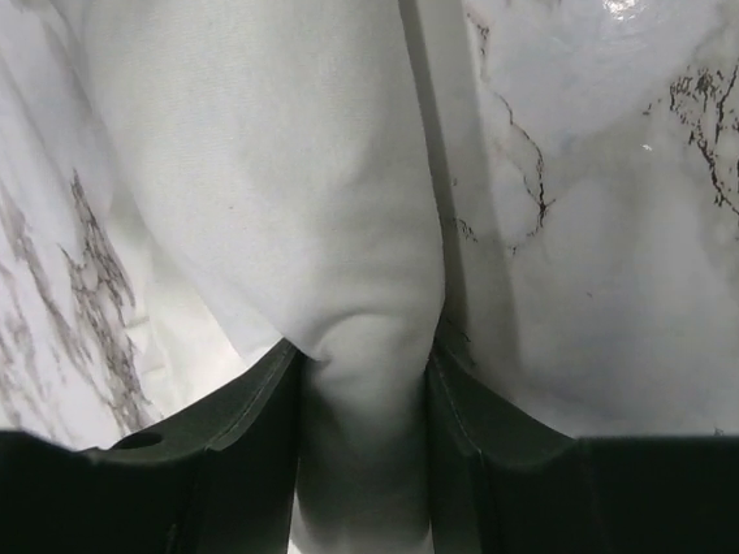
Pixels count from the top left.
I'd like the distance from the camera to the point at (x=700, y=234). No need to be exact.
4 in.

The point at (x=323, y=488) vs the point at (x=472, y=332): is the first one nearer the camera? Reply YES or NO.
YES.

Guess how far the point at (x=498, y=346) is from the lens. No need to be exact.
6 in.

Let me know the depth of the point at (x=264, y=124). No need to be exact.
4 in.

